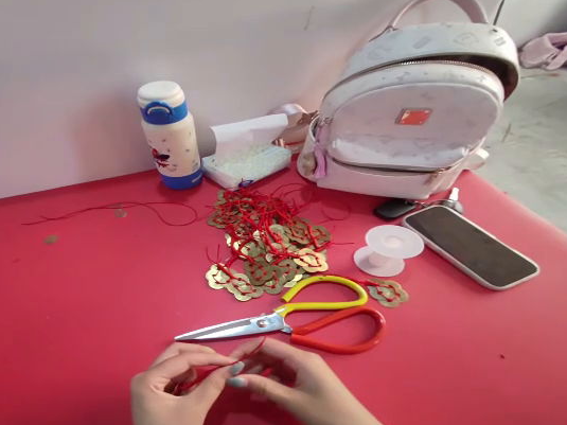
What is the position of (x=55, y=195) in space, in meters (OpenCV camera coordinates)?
(-0.409, -0.043, 0.527)

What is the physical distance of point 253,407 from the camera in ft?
1.101

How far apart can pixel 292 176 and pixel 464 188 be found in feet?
0.850

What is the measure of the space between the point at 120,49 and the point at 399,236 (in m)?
0.483

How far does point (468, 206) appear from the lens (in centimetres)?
57.7

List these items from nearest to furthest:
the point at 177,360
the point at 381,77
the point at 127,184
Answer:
the point at 177,360, the point at 381,77, the point at 127,184

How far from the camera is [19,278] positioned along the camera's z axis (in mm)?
408

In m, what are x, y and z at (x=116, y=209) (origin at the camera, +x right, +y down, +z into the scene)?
(-0.277, -0.008, 0.516)

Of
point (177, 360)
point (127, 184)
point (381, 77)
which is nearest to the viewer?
point (177, 360)

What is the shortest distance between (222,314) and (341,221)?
25.2cm

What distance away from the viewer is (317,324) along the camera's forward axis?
16.03 inches

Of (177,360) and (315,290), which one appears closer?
(177,360)

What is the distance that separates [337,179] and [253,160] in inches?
5.38

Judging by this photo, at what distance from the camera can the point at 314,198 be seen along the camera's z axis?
0.564m

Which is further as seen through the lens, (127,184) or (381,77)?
(127,184)

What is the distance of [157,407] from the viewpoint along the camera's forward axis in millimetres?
247

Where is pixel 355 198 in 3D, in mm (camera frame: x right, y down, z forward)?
(104, -28, 570)

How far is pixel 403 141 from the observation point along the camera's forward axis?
47.4 centimetres

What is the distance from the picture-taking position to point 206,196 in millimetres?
555

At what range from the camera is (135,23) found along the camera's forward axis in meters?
0.408

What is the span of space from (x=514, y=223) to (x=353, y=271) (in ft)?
0.813

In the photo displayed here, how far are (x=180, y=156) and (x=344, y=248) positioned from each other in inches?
11.49

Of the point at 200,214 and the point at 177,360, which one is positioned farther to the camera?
the point at 200,214
